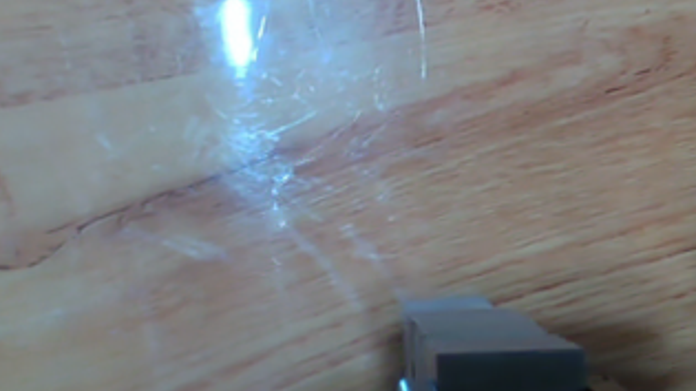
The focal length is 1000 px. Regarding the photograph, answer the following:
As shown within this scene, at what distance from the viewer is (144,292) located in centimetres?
35.1

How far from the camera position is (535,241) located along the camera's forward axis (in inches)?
13.94

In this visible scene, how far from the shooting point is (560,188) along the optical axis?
354mm

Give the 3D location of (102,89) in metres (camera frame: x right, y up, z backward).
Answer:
(-0.086, 0.037, -0.349)

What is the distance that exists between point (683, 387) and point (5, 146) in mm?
253

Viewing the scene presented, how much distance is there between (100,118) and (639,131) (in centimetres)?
19.0

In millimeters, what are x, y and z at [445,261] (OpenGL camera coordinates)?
(34, -23, -353)

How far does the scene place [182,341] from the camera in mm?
352

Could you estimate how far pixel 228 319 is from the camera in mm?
352

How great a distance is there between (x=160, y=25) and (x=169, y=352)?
0.377 feet

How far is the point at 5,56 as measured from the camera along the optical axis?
1.140ft

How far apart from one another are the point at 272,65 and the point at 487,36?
7.6 centimetres

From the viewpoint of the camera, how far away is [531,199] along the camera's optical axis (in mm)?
353

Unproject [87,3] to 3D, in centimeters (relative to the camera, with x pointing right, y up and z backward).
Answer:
(-9.1, 6.7, -34.8)

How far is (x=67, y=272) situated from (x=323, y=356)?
0.310ft

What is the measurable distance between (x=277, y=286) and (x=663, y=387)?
14.1cm

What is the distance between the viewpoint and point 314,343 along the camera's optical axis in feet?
1.157

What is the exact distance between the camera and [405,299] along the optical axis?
353 millimetres
